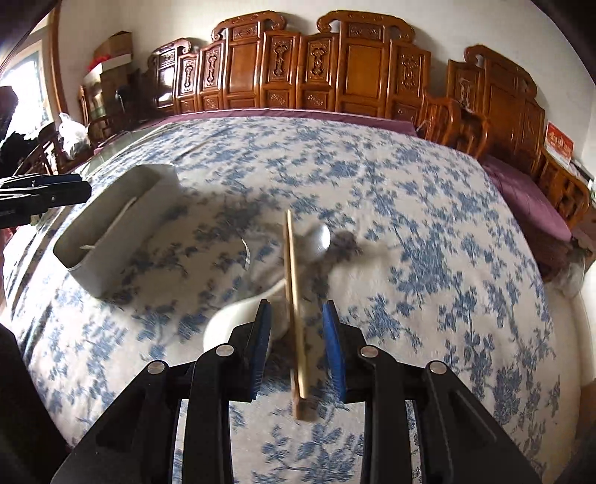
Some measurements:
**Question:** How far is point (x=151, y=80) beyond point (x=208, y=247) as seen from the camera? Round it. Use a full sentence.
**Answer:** Behind point (x=208, y=247), at a greater camera distance, sits point (x=151, y=80), by 94 centimetres.

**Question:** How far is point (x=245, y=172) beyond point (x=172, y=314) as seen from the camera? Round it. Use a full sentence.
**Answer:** Behind point (x=172, y=314), at a greater camera distance, sits point (x=245, y=172), by 17 centimetres.

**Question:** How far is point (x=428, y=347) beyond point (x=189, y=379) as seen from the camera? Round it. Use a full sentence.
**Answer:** Behind point (x=189, y=379), at a greater camera distance, sits point (x=428, y=347), by 10 centimetres.

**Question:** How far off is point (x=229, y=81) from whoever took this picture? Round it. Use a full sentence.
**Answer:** The distance between the lens and point (x=229, y=81) is 110 centimetres.

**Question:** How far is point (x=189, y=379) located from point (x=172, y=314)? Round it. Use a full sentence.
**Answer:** The straight-line distance between point (x=189, y=379) and point (x=172, y=314) is 15 centimetres.

